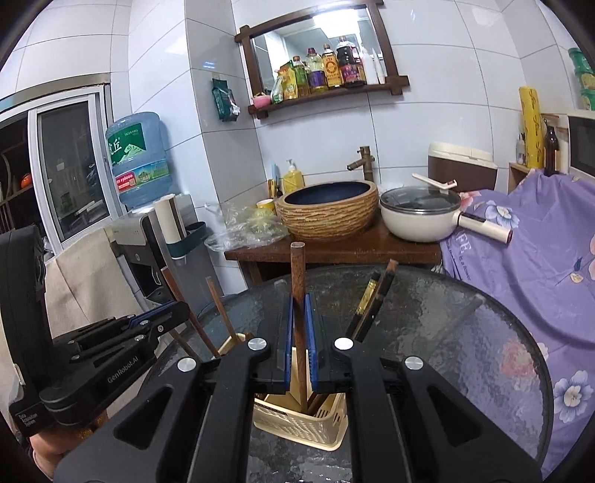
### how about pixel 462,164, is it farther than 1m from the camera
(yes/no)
no

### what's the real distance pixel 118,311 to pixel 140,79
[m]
Around 1.173m, point to point.

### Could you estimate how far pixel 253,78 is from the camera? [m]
Somewhere near 0.942m.

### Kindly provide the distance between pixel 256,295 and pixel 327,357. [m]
Roughly 0.534m in a straight line.

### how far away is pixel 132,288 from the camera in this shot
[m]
Close to 0.912m.

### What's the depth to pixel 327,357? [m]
That's 0.076m.

